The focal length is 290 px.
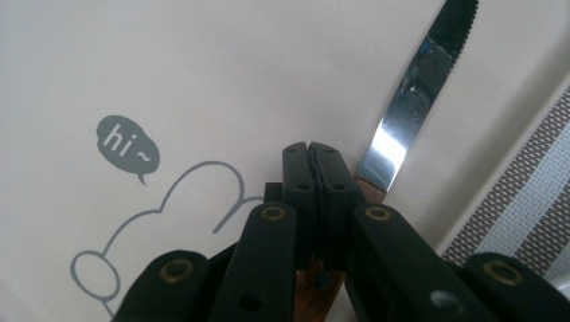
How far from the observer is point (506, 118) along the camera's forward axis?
10.9 cm

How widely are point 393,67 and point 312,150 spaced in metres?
0.050

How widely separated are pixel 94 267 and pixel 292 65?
0.363ft

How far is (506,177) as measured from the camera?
0.110 m

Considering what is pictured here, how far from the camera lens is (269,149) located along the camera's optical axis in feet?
0.376

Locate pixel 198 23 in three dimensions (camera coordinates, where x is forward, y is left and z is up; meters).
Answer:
(0.127, 0.038, 0.060)

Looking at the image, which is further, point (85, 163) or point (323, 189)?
point (85, 163)

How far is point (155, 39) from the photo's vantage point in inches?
4.98

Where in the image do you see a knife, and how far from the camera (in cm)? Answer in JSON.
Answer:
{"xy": [402, 120], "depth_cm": 11.2}

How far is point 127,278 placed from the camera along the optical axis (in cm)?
10.9

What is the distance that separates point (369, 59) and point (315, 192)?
6.9 centimetres

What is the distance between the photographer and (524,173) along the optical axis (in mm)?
110

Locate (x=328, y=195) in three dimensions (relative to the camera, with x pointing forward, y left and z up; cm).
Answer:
(7.5, -1.1, -0.9)

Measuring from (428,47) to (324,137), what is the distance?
56mm

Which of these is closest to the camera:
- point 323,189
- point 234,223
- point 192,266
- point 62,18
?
point 192,266

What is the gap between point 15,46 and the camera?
129mm

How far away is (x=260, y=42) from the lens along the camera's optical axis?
123 mm

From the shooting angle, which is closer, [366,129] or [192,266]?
[192,266]
